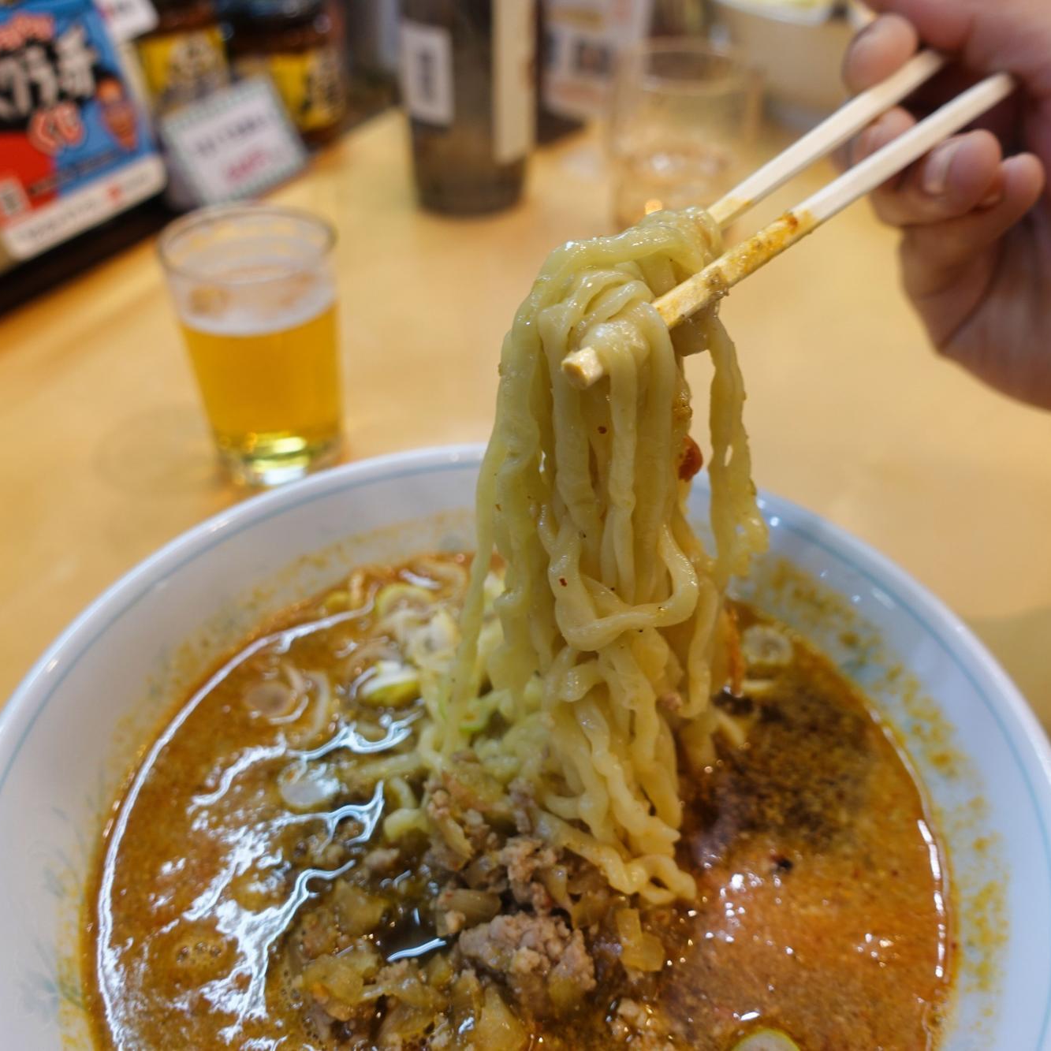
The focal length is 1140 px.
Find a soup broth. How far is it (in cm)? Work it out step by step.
Pixel: (478, 890)
Opposite edges: (106, 846), (944, 890)
Size in the image = √((944 - 106)² + (890 - 846)²) = 839 px
True size ≈ 17.5 cm
Depth = focal length × true size / size in the image = 1140 × 17.5 / 839 = 23.8 cm
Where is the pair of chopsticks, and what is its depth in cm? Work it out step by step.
Pixel: (825, 196)
Opposite edges: (569, 376), (1001, 73)
Size in the image = √((1001 - 569)² + (376 - 73)²) = 528 px
True size ≈ 11.0 cm
Depth = focal length × true size / size in the image = 1140 × 11.0 / 528 = 23.8 cm
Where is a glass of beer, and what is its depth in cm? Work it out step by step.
Pixel: (260, 333)
Opposite edges: (235, 207), (288, 478)
Size in the image = √((288 - 235)² + (478 - 207)²) = 276 px
True size ≈ 8.2 cm
Depth = focal length × true size / size in the image = 1140 × 8.2 / 276 = 33.9 cm
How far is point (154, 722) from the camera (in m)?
0.261
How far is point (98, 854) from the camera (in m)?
0.237
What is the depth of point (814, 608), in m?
0.282
